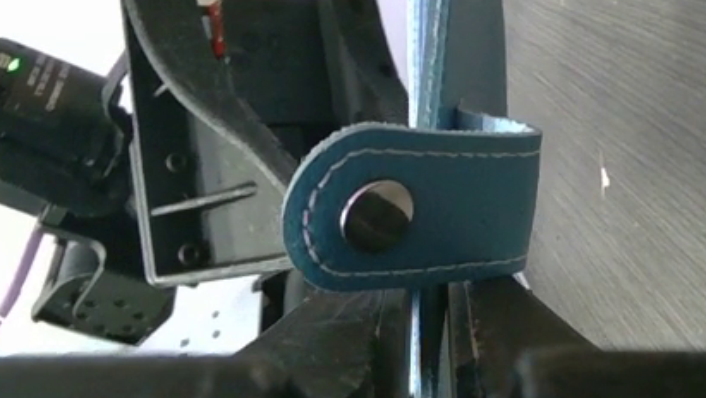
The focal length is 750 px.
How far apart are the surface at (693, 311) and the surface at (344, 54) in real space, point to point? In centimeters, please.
Just about 15.4 centimeters.

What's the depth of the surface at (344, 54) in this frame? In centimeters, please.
I'd say 26.5 centimeters.

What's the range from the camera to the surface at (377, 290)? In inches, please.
I'd estimate 3.9 inches.

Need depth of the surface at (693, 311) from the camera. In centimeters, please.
Roughly 25.4 centimeters.

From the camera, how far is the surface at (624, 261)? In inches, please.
Maybe 12.2 inches.

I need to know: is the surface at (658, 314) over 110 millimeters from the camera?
Yes

